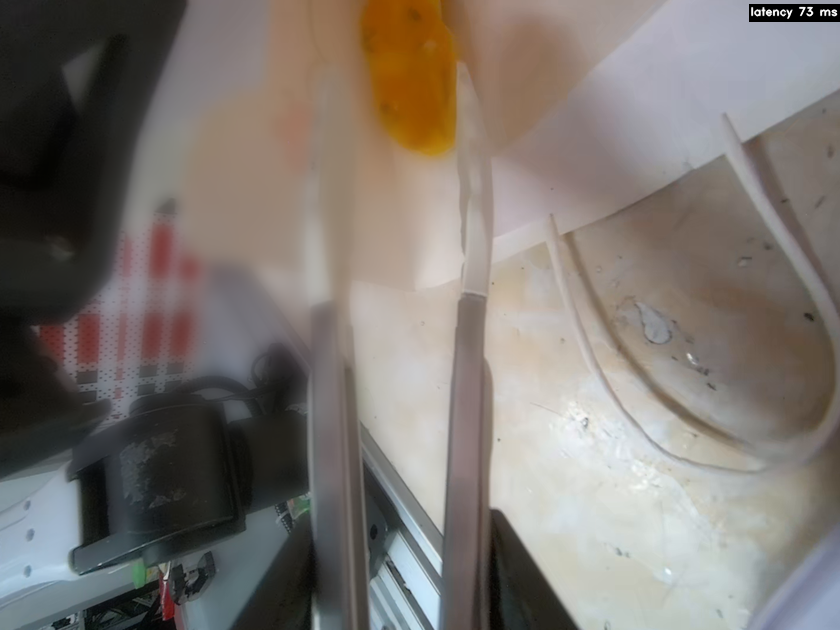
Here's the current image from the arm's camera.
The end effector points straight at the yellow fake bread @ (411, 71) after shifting 10 millimeters right and 99 millimeters up.
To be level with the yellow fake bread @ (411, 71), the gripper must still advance 150 millimeters.
